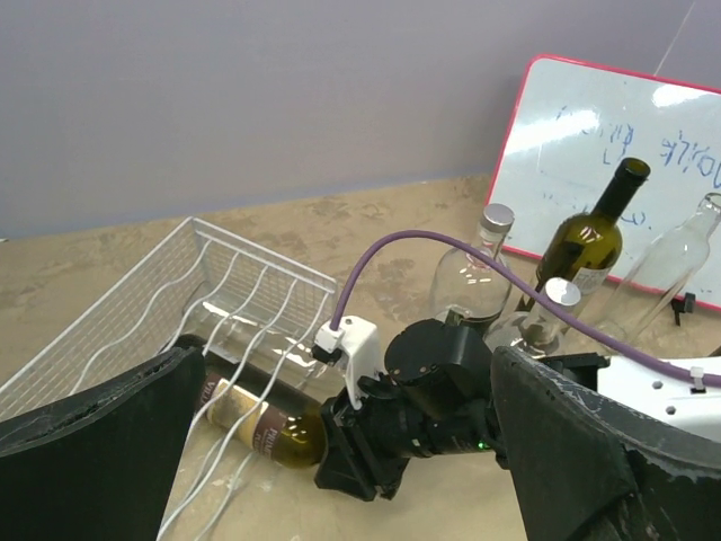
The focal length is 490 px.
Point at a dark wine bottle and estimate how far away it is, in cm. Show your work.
Pixel: (582, 253)
Endpoints: (574, 215), (621, 245)
Apparent size = sqrt((621 - 574)**2 + (245 - 215)**2) = 56 px
Actual size ~ 6.2 cm
Distance from the camera = focal length * actual size / apparent size = 490 * 6.2 / 56 = 54.2 cm
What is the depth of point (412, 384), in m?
0.34
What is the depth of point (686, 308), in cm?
70.8
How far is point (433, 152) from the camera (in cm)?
86.5
